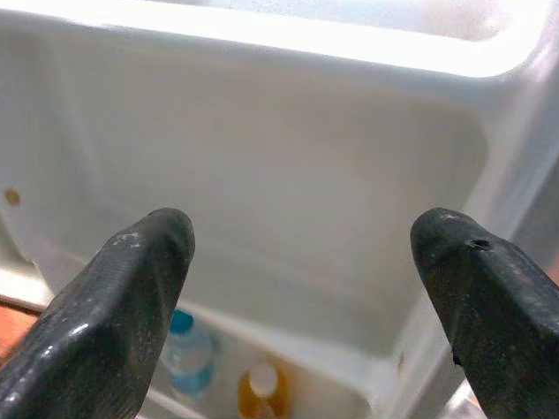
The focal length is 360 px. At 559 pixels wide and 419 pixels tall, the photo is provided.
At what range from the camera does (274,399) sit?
394mm

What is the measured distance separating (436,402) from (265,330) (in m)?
0.132

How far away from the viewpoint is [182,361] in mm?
420

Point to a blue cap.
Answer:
(181, 322)

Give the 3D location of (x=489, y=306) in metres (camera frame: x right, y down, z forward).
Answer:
(0.040, 0.019, 0.069)

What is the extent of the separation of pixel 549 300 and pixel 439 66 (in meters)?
0.096

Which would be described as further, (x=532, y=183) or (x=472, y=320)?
(x=532, y=183)

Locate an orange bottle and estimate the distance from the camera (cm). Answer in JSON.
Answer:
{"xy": [259, 392], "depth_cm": 38.6}

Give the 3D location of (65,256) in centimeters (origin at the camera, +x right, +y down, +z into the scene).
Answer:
(-21.7, 4.8, 36.5)

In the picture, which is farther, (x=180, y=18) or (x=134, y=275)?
(x=180, y=18)

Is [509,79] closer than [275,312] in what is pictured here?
Yes

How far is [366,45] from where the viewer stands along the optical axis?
0.140 metres

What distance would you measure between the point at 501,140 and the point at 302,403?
353mm

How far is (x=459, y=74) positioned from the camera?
0.125 m

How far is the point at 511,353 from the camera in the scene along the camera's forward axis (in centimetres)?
6.3

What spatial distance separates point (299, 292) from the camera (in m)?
0.320

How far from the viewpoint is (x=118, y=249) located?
7.2cm

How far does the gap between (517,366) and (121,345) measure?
0.224ft

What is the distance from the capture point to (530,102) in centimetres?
12.6
